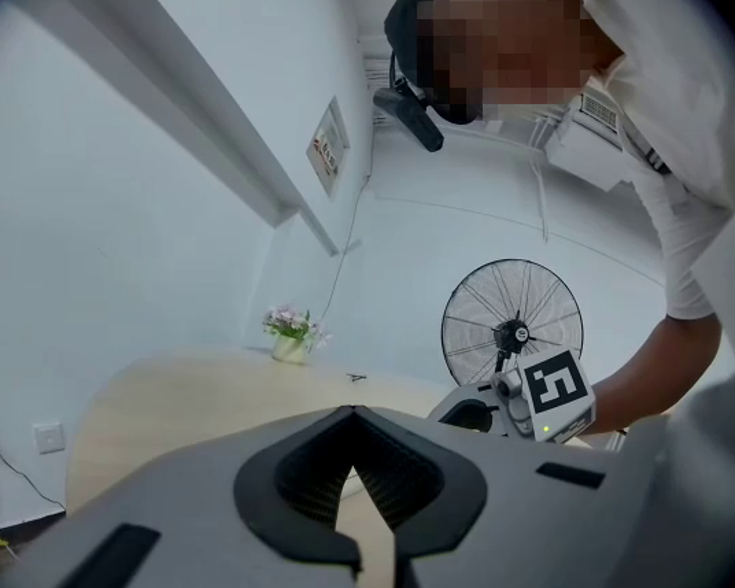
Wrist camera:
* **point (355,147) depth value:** 1.54 metres
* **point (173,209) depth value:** 0.48 metres
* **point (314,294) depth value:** 1.47 metres
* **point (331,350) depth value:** 1.58 metres
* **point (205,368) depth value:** 0.34 metres
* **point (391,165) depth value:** 1.88 metres
